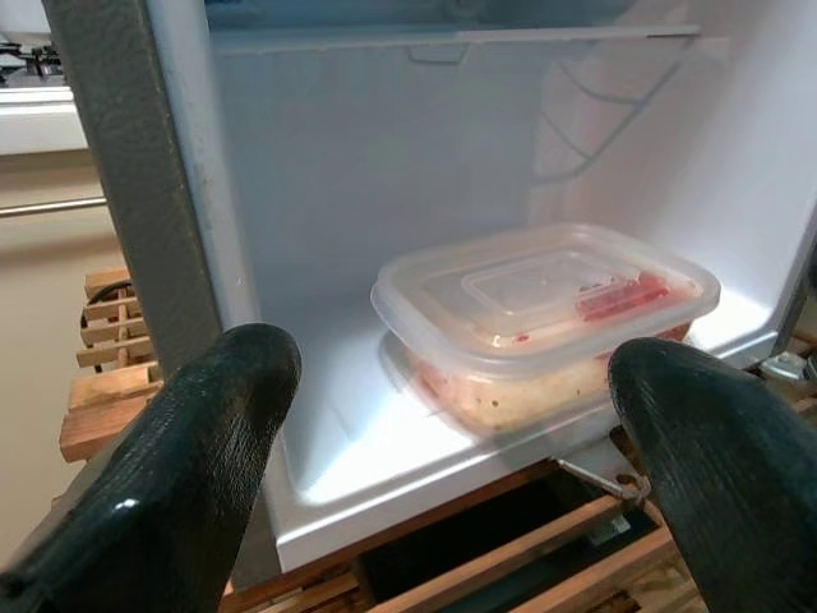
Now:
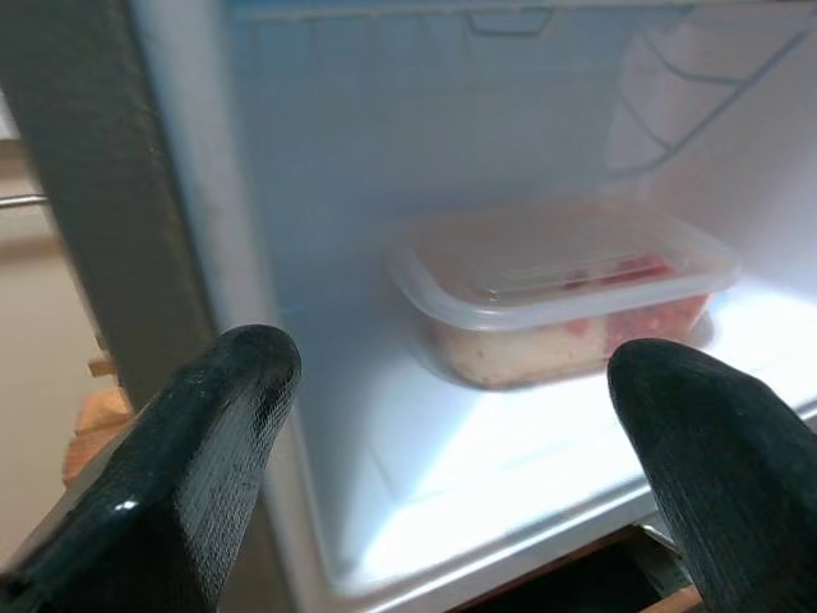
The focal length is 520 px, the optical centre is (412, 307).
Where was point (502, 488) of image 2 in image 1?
[437, 426]
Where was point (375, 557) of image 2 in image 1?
[333, 477]
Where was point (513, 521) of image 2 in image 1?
[445, 448]
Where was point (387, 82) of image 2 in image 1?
[341, 103]
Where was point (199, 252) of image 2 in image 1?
[197, 209]
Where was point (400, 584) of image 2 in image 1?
[352, 495]
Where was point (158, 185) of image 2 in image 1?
[172, 163]
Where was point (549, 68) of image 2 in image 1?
[479, 91]
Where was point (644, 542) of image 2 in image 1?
[559, 473]
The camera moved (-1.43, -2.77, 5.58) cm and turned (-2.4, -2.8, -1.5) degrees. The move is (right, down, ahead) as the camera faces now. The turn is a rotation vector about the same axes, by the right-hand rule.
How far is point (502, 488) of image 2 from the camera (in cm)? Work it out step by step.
In image 1: (437, 426)
Lens distortion: small
With the camera's turn undone = (437, 426) rotated by (2.4, 2.8, 1.5) degrees = (459, 405)
Disparity in y = 405 − 488 = -83 px
Pixels from centre = 405 − 307 = 98 px
Depth = (focal length × move down − pixels from centre × move ahead) ÷ disparity = (520 × (-2.77) − 98 × 5.58) ÷ (-83) = (-1440.4 − 546.84) ÷ (-83) = -1987.24 ÷ (-83) = 23.9 cm
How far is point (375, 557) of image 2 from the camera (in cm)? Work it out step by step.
In image 1: (333, 477)
Lens distortion: small
With the camera's turn undone = (333, 477) rotated by (2.4, 2.8, 1.5) degrees = (356, 450)
Disparity in y = 450 − 557 = -107 px
Pixels from centre = 450 − 307 = 143 px
Depth = (focal length × move down − pixels from centre × move ahead) ÷ disparity = (520 × (-2.77) − 143 × 5.58) ÷ (-107) = (-1440.4 − 797.94) ÷ (-107) = -2238.34 ÷ (-107) = 20.9 cm
